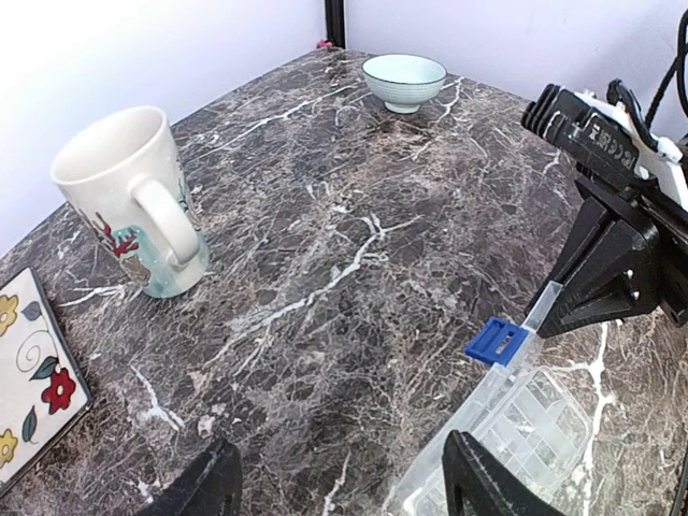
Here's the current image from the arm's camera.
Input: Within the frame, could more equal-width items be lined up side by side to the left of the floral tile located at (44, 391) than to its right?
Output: no
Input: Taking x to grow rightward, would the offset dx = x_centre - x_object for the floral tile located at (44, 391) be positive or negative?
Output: positive
